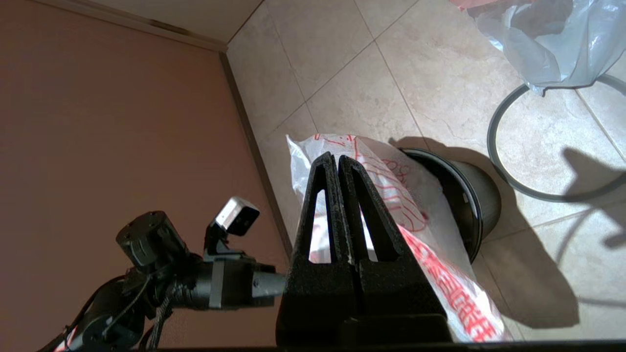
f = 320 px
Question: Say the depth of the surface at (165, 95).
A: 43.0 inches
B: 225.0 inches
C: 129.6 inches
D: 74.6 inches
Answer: A

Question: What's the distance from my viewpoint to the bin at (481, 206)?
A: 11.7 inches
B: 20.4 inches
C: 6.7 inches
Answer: B

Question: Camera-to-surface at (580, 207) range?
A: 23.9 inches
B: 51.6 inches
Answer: A

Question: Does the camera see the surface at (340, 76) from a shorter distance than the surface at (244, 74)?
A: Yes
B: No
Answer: A

